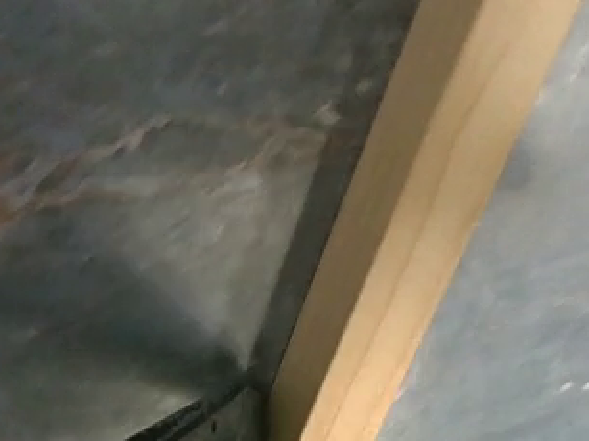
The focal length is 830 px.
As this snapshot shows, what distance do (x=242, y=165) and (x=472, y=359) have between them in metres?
0.069

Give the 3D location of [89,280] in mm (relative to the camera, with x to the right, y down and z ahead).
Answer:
(-29, 9, 132)

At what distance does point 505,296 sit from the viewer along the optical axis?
0.526ft

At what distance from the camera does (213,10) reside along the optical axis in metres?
0.115

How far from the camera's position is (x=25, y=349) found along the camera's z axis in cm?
13.6

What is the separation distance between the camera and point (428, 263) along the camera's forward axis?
0.431ft

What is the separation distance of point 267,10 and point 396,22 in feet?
0.061

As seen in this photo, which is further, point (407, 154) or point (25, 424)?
point (25, 424)

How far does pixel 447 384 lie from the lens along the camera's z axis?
0.557ft

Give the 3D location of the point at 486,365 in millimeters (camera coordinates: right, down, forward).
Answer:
(40, 30, 171)

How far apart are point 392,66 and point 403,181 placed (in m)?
0.018

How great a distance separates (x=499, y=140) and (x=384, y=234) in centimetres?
2.2

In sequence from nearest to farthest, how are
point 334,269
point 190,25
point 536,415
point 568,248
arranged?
point 190,25, point 334,269, point 568,248, point 536,415

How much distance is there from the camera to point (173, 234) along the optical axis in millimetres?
132

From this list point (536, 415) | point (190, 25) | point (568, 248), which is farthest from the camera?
point (536, 415)

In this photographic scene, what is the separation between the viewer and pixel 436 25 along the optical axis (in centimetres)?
11.8

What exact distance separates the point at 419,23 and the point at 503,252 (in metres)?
0.052

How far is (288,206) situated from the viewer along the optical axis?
134 millimetres

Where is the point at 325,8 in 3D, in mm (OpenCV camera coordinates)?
(5, -29, 119)

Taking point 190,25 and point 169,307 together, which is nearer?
point 190,25

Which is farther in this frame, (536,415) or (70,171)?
(536,415)

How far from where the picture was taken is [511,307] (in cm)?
16.3

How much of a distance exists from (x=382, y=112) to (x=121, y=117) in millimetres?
36
